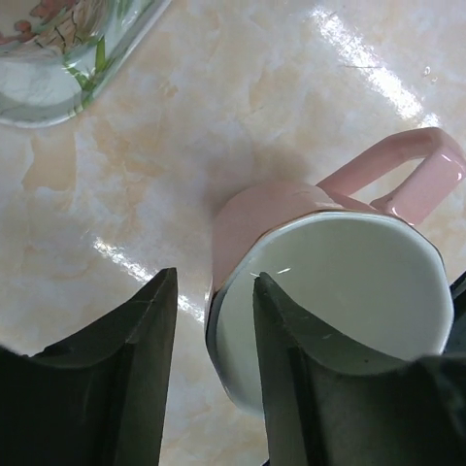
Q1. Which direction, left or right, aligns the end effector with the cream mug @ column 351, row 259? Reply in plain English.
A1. Pretty sure it's right.

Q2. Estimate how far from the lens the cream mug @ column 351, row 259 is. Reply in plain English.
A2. Depth: 15.7 centimeters.

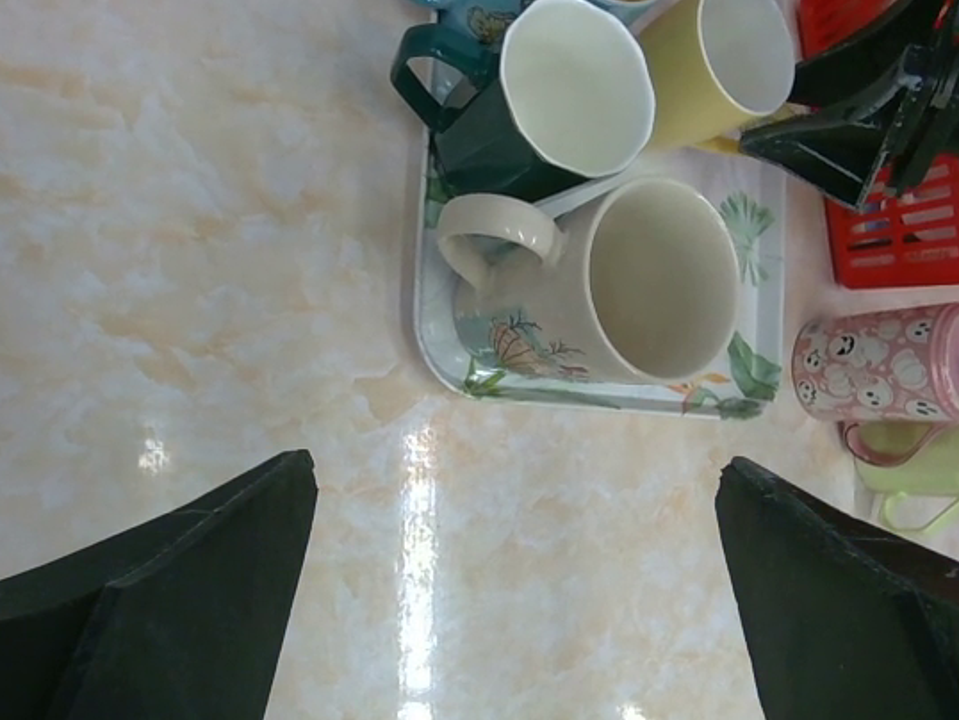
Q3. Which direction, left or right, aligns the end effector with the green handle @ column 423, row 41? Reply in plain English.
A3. Pretty sure it's left.

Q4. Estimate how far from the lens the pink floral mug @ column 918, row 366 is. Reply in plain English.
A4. Depth: 48.4 centimeters.

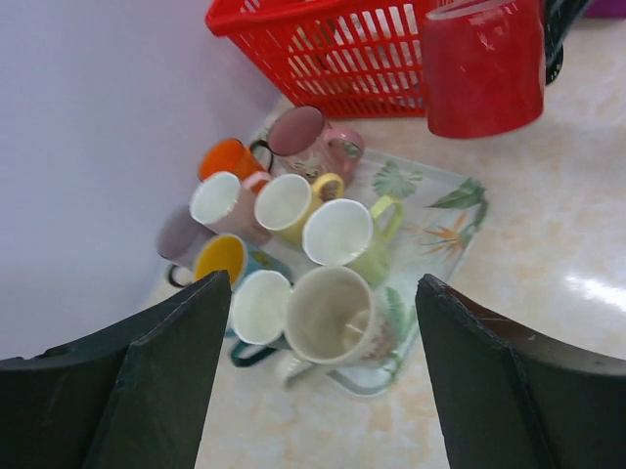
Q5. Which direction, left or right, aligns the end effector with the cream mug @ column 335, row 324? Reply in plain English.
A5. Pretty sure it's right.

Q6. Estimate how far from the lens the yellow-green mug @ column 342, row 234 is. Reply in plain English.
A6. Depth: 43.4 centimeters.

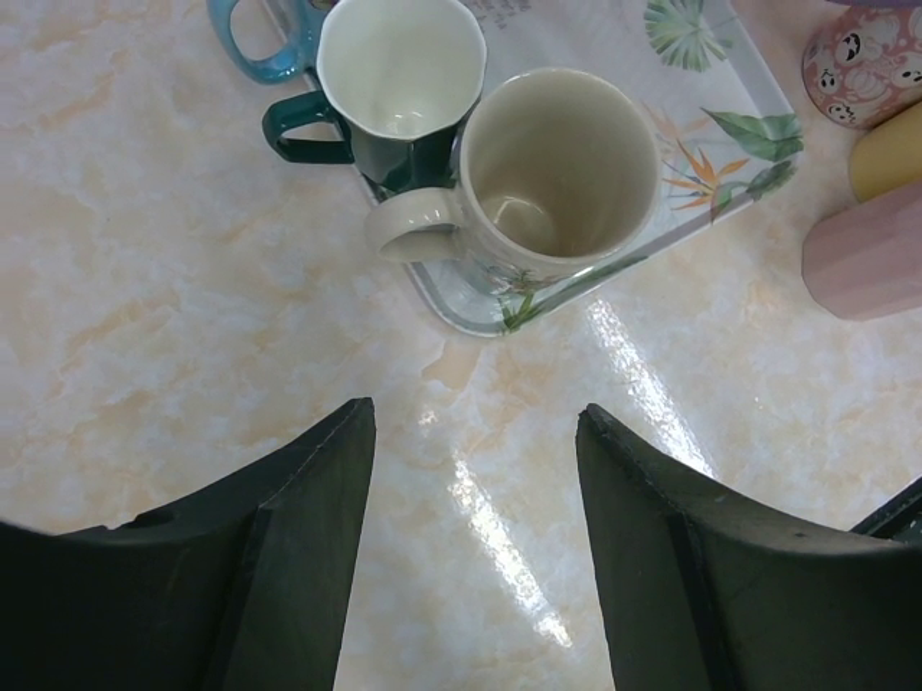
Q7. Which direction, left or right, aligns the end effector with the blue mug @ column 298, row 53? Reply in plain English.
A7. Pretty sure it's left.

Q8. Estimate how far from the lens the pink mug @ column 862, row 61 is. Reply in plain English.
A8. Depth: 38.8 centimeters.

